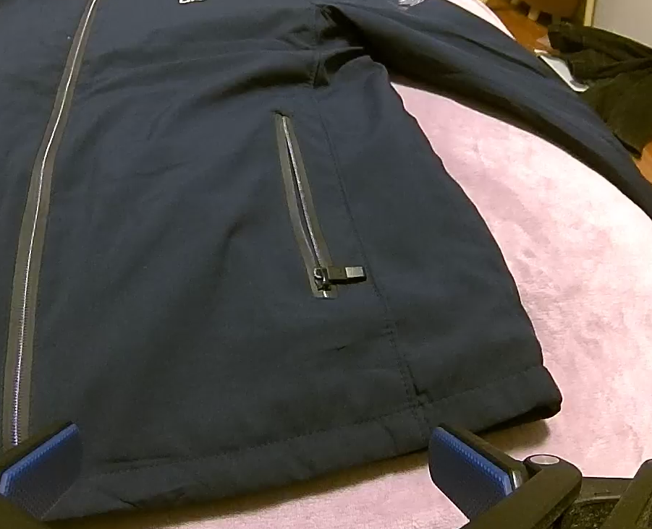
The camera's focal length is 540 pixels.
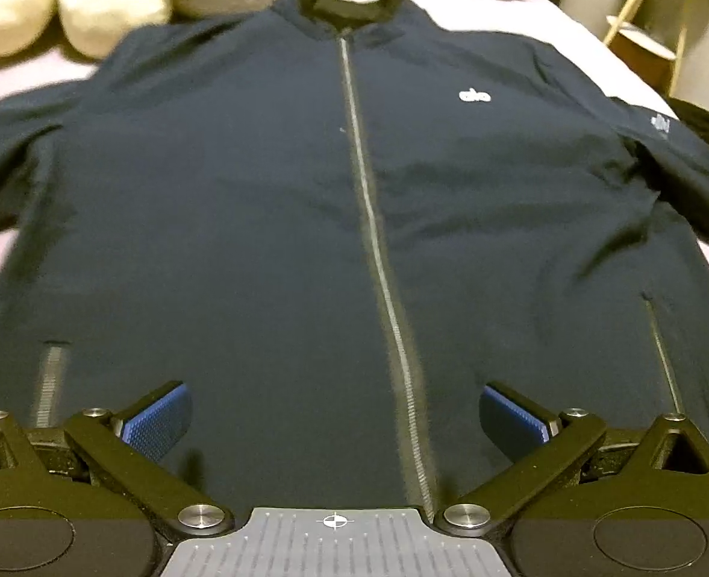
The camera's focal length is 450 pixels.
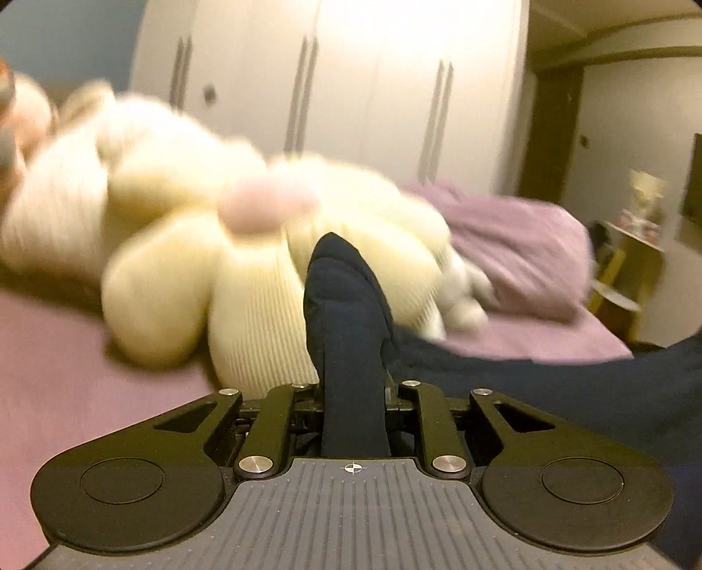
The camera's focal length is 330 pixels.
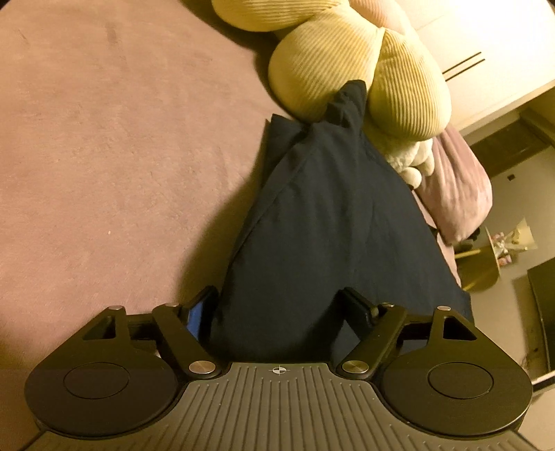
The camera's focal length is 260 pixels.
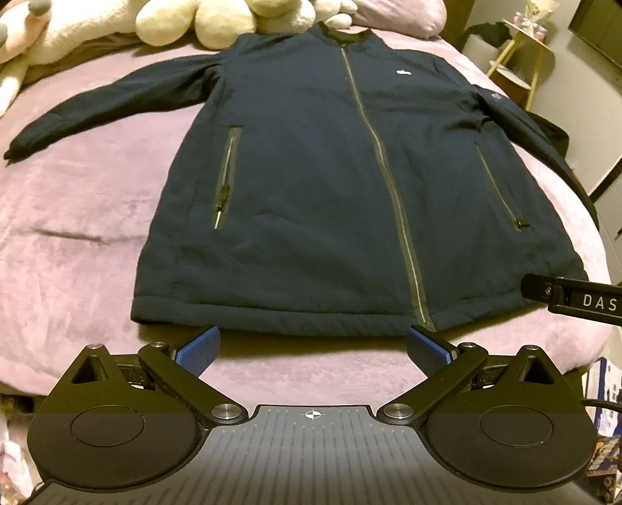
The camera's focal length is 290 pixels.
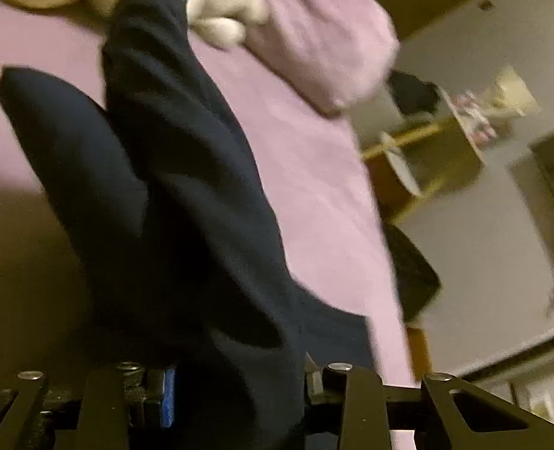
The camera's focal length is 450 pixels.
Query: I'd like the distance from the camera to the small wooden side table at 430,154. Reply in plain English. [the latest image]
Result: Around 96.2 inches.
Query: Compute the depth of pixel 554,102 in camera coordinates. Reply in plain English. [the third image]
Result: I'd estimate 100.1 inches.
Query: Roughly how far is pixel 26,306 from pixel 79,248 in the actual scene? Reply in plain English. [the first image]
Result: ~1.8 inches
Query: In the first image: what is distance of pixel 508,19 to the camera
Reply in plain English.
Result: Close to 77.9 inches.
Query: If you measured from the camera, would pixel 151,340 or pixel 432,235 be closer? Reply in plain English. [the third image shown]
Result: Pixel 151,340 is the nearer one.
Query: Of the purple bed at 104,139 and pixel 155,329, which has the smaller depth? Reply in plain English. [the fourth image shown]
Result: That would be pixel 155,329.
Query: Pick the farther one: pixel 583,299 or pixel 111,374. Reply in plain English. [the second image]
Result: Farther: pixel 583,299
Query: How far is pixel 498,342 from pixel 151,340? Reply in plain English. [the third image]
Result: Close to 21.8 inches.
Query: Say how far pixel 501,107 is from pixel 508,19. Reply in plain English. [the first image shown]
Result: Just about 72.6 inches.
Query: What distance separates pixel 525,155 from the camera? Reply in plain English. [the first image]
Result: 17.1 inches from the camera.
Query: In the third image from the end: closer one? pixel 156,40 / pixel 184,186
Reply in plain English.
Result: Pixel 184,186.
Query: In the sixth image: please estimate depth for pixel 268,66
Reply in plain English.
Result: It's 33.6 inches away.
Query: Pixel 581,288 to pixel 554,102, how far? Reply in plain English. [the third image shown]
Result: 124.3 inches or so.
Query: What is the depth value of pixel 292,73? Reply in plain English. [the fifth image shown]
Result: The camera is 16.9 inches from pixel 292,73.
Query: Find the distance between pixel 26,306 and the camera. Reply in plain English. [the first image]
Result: Roughly 10.4 inches.
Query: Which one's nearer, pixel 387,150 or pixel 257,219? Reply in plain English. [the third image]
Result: Pixel 257,219, I think.
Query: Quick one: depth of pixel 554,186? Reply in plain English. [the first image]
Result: Approximately 16.4 inches.
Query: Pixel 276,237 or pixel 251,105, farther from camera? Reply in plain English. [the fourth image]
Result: It would be pixel 251,105.
